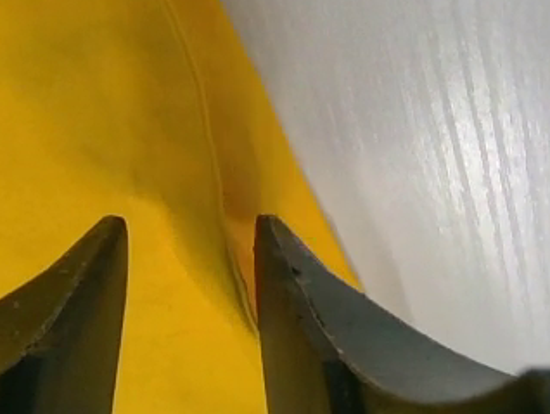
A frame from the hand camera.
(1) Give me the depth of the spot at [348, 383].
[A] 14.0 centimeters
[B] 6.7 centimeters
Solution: B
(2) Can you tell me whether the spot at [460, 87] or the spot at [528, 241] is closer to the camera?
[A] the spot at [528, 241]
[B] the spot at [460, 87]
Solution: B
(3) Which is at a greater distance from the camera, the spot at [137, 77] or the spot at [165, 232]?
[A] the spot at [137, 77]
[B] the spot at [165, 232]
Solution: B
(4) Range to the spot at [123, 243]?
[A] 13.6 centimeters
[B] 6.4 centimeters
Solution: A
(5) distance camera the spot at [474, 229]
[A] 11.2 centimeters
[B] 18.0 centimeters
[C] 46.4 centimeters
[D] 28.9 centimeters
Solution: B
